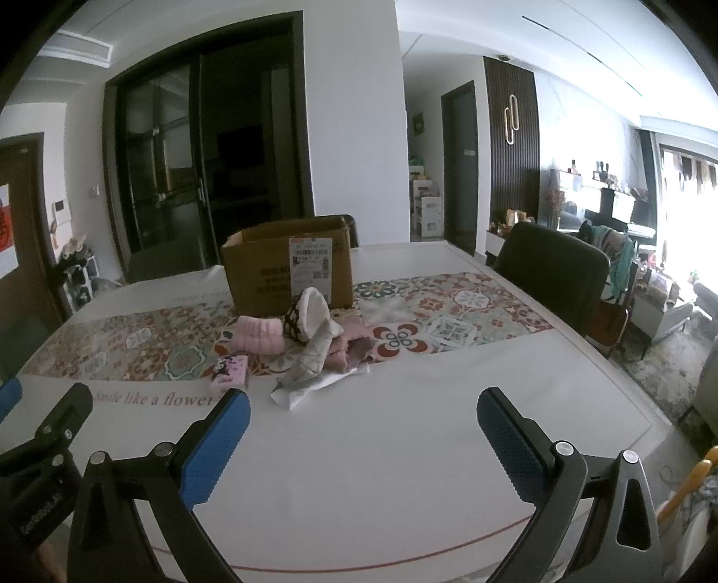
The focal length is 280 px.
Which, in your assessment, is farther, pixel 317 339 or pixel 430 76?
pixel 430 76

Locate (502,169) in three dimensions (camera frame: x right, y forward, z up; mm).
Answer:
(1420, 2302, 1424)

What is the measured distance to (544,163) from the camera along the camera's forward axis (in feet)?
7.44

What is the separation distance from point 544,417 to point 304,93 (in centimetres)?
180.0

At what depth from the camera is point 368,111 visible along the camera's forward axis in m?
1.35

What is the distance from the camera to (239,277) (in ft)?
1.55

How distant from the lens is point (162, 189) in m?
1.45

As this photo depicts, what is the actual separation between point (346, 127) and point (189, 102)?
1.14 m

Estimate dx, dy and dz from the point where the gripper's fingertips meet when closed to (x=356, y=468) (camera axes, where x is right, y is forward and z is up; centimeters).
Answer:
(-0.7, 11.2, -12.1)

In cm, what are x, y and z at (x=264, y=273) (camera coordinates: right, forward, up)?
(-17.8, 47.7, 6.4)

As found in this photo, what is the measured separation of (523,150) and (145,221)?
353.3 cm

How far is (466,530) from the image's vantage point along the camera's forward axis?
16.9cm

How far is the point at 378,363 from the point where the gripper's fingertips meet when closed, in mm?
259

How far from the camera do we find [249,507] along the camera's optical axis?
0.20m

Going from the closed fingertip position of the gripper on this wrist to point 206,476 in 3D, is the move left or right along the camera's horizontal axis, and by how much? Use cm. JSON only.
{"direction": "left", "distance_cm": 5.0}

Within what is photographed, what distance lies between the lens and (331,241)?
1.535ft

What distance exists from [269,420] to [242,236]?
435 millimetres

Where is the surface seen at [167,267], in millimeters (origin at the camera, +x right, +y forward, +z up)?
(-747, 857, 158)

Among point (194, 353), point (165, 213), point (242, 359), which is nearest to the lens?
point (242, 359)

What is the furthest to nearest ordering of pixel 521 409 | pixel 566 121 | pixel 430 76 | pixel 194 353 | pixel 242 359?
pixel 430 76, pixel 566 121, pixel 194 353, pixel 242 359, pixel 521 409

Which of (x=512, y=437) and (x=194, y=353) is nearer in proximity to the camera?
(x=512, y=437)

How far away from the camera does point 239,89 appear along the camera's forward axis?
1.27m

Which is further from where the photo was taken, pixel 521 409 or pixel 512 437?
pixel 521 409

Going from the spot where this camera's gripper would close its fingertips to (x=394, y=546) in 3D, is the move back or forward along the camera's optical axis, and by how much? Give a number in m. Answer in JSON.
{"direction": "forward", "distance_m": 0.036}

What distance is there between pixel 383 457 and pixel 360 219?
1582 mm

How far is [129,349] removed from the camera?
0.43 meters

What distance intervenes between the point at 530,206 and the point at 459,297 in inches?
110.11
